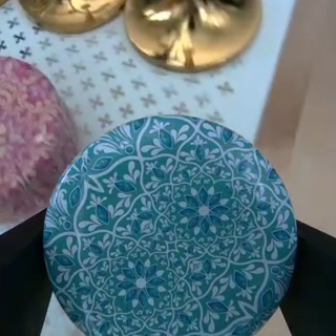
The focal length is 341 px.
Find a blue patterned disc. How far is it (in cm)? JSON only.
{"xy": [172, 246], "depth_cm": 8.1}
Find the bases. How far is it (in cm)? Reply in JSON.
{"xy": [193, 14], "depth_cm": 15.5}
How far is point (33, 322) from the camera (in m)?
0.083
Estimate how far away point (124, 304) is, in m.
0.083
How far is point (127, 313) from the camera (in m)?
0.083
